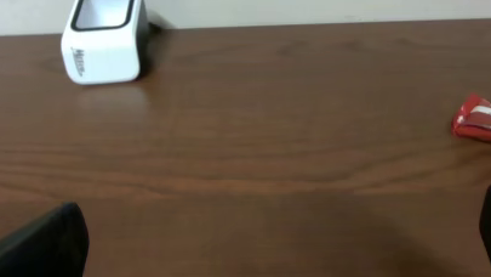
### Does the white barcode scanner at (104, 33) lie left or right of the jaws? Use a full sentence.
To reach the white barcode scanner at (104, 33), the hand has to go left.

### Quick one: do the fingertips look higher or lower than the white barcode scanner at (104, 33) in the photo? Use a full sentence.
The fingertips are lower in the photo.

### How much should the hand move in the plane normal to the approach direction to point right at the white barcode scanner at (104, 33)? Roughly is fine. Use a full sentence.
To center the white barcode scanner at (104, 33) on the tool axis, the gripper moves 199 millimetres left and 63 millimetres down.

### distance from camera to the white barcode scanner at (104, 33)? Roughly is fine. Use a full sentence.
From where the picture was taken, the white barcode scanner at (104, 33) is about 458 millimetres away.

